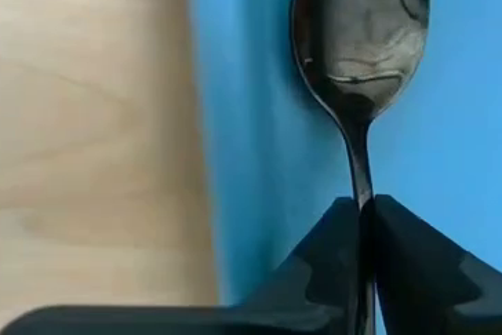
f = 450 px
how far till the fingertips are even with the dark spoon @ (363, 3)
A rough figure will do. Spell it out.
one centimetre

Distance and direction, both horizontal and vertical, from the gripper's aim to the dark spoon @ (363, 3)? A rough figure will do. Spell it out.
zero centimetres to the right, then five centimetres up

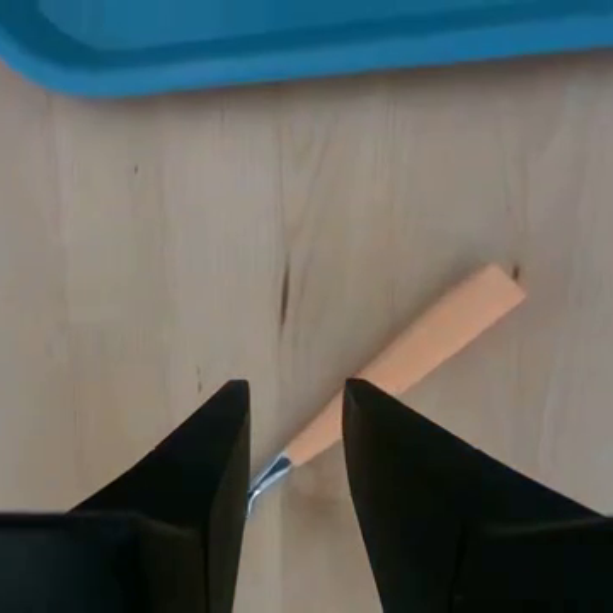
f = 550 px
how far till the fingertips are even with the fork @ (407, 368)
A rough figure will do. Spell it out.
ten centimetres

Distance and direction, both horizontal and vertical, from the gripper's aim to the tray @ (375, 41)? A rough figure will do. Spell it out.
four centimetres to the right, then eight centimetres up

